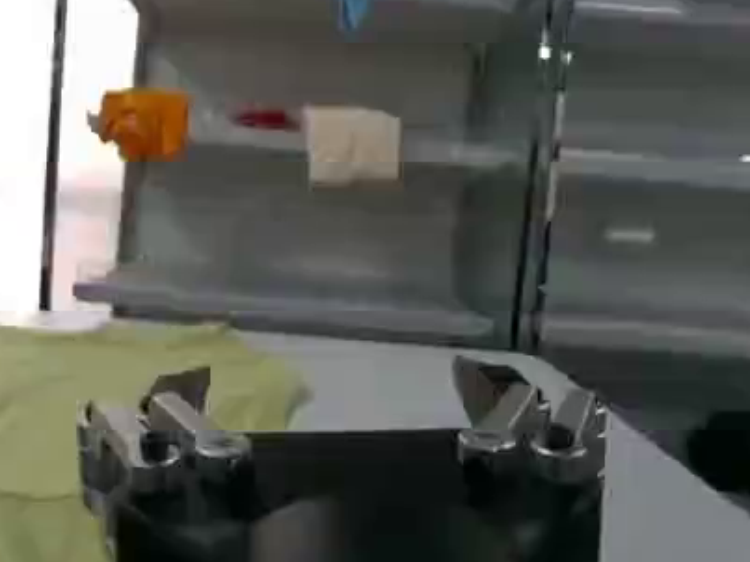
Q1. the cloth at <354, 134>, width
Use a full sentence.
A1. The estimated width of the cloth at <354, 134> is 0.2 m.

Q2. Report the depth value at the cloth at <354, 134>. Use a full sentence.
A2. In this image, the depth of the cloth at <354, 134> is roughly 1.3 m.

